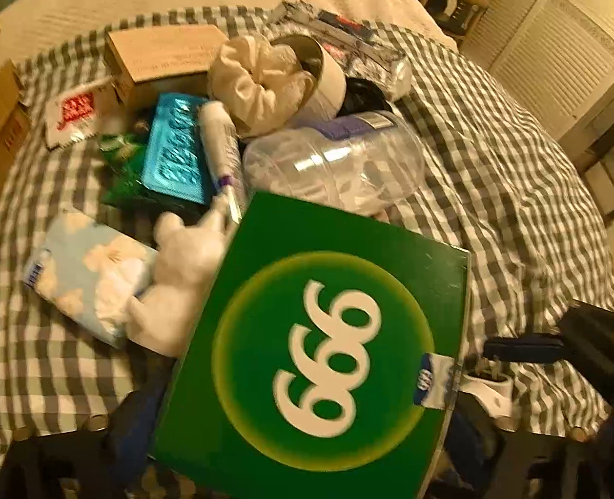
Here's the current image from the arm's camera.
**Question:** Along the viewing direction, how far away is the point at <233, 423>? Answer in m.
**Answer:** 0.069 m

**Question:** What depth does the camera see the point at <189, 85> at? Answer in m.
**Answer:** 0.180 m

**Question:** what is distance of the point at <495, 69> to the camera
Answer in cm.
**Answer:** 162.0 cm

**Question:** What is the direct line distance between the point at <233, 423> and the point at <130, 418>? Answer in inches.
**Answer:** 1.2 in

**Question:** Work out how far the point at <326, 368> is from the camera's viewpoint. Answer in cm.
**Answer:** 7.6 cm

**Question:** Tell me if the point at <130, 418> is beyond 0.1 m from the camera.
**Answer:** no

